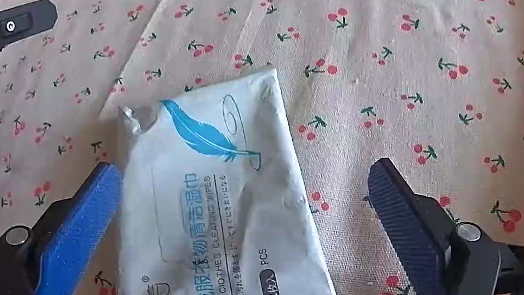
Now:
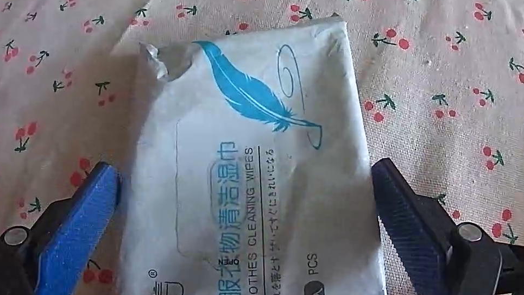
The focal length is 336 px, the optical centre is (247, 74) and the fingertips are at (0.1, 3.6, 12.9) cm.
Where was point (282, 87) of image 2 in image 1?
[228, 128]
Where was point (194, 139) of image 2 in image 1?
[165, 175]
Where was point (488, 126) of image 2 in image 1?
[418, 126]
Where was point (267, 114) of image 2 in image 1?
[218, 149]
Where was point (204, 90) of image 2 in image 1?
[169, 138]
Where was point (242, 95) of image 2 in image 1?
[197, 138]
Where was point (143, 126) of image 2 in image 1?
[126, 169]
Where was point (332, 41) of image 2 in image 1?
[264, 87]
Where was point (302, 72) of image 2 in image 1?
[242, 114]
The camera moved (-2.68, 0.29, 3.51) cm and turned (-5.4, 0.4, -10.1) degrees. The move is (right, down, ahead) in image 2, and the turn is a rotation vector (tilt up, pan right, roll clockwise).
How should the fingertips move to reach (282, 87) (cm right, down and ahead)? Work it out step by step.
Same point in image 1: (228, 128)
Lens distortion: small
With the camera's turn undone = (228, 128) rotated by (5.4, -0.4, 10.1) degrees = (220, 92)
Shift in x = 220 - 282 = -62 px
Pixels from centre = 220 - 247 = -27 px
Depth = (focal length · move right - pixels from centre · move ahead) / shift = (336 · (-2.68) - (-27) · 3.51) / (-62) = (-900.48 - (-94.77)) / (-62) = -805.71 / (-62) = 13.0 cm
Right of the camera = (x - centre x) · depth / focal length = (282 - 247) · 13.0 / 336 = 1.4 cm
Down from the camera = (y - centre y) · depth / focal length = (87 - 74) · 13.0 / 336 = 0.5 cm
Offset = (right, down, depth) - fingertips = (1.4, 0.5, 13.0) - (0.1, 3.6, 12.9) = (1.3, -3.1, 0.1) cm
Would the fingertips close on that exact spot? no
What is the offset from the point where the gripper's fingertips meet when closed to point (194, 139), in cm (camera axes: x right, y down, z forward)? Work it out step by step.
Same point in image 1: (165, 175)
Lens distortion: too large to triangulate
Depth by eye ≈ 11.4 cm
Right of the camera = (x - centre x) · depth / focal length = (194 - 247) · 11.4 / 336 = -1.8 cm
Down from the camera = (y - centre y) · depth / focal length = (139 - 74) · 11.4 / 336 = 2.2 cm
Offset = (right, down, depth) - fingertips = (-1.8, 2.2, 11.4) - (0.1, 3.6, 12.9) = (-1.9, -1.4, -1.5) cm
Would the fingertips close on that exact spot? maybe
